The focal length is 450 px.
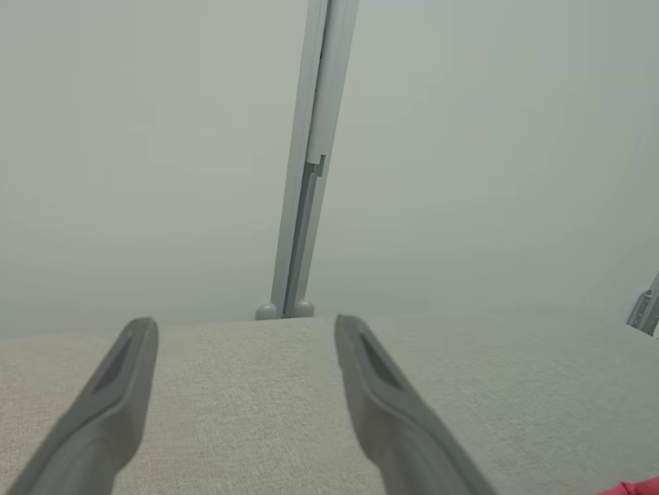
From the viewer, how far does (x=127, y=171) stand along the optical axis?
0.60 meters

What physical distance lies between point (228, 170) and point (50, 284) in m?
0.31

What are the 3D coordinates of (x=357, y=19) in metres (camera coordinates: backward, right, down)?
(-0.687, 0.036, -0.323)

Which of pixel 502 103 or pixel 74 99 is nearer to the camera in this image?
pixel 74 99

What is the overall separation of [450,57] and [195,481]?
0.73 metres

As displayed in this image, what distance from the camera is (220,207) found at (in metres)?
0.68

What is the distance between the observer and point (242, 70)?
631 mm

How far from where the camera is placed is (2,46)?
488 mm

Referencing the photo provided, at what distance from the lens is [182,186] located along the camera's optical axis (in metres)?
0.64

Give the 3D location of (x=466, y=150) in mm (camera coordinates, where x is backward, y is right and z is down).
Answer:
(-848, 232, -165)

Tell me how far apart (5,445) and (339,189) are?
61.3cm

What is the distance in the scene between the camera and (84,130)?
1.831 feet

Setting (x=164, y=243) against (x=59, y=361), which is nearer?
(x=59, y=361)

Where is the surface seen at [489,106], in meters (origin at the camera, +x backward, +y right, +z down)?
(-0.835, 0.264, -0.236)

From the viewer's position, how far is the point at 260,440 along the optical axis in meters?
0.28

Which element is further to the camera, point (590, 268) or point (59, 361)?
point (590, 268)

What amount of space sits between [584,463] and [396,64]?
0.60 meters

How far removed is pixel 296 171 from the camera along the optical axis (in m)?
0.72

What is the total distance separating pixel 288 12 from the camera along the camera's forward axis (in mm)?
635

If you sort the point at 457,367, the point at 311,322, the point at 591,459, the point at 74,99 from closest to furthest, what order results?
the point at 591,459 < the point at 457,367 < the point at 311,322 < the point at 74,99

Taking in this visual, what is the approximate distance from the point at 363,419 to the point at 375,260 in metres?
0.77

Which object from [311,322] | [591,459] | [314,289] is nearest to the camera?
[591,459]

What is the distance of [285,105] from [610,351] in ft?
1.69
